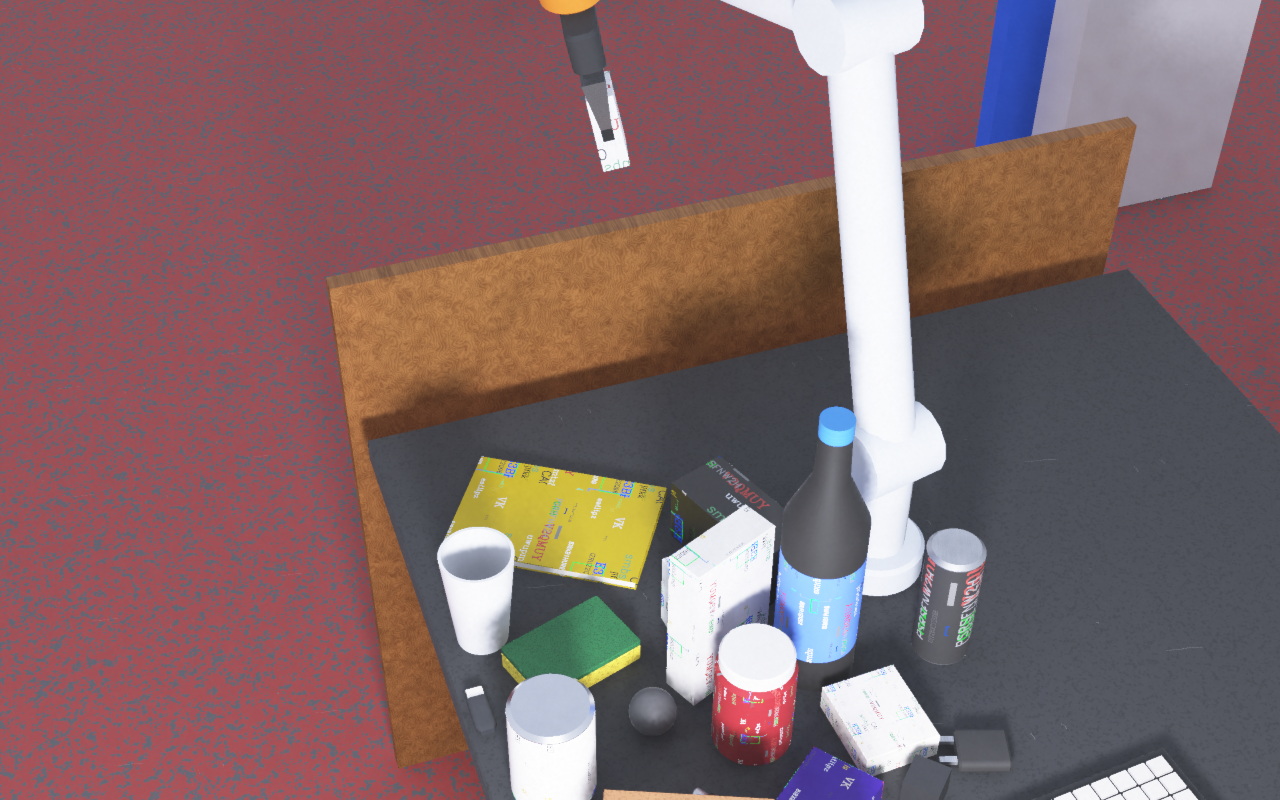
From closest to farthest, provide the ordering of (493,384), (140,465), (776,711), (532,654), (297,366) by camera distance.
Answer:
1. (776,711)
2. (532,654)
3. (493,384)
4. (140,465)
5. (297,366)

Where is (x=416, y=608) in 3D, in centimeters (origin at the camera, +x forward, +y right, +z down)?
(211.1, -27.2, 25.3)

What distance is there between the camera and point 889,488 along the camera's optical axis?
5.186 ft

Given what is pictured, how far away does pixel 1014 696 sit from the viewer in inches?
62.31

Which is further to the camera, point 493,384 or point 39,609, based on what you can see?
point 39,609

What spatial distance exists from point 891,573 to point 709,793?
0.984 feet

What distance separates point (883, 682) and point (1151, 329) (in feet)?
2.133

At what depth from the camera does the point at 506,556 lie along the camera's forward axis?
1586 mm

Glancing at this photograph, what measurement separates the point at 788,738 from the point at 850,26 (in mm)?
610

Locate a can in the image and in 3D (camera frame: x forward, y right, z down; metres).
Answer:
(948, 595), at (1.543, 0.274, 0.174)

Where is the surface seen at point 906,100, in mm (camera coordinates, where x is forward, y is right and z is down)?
(3545, 544, -611)

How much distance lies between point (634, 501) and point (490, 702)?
28.1cm

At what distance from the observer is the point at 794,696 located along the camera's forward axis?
148.9 centimetres

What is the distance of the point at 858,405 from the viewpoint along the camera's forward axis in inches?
61.75

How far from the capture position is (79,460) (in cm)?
273.7

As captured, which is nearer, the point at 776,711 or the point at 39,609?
the point at 776,711

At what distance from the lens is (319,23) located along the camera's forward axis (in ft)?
12.365

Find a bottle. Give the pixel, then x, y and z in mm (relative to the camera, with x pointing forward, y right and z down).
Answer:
(824, 559), at (1471, 156, 135)

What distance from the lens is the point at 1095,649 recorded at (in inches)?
63.97
